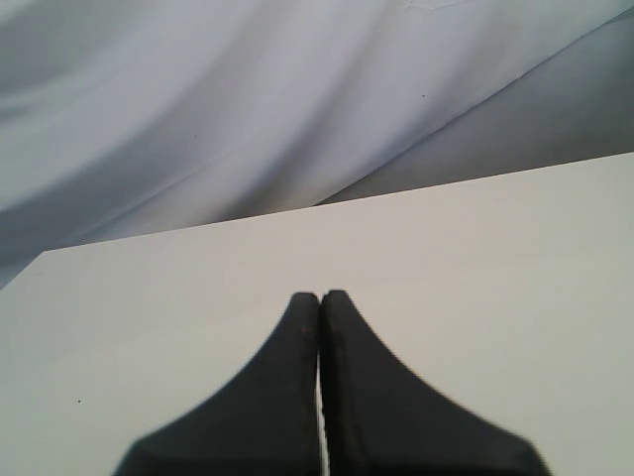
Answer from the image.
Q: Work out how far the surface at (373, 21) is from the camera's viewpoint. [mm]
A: About 863mm
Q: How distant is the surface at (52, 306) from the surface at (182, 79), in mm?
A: About 464mm
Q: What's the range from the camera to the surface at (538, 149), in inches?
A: About 38.3in
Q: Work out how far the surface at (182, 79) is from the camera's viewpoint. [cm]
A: About 89.1cm
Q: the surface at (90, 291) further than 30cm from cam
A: Yes
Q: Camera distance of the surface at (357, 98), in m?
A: About 0.912m
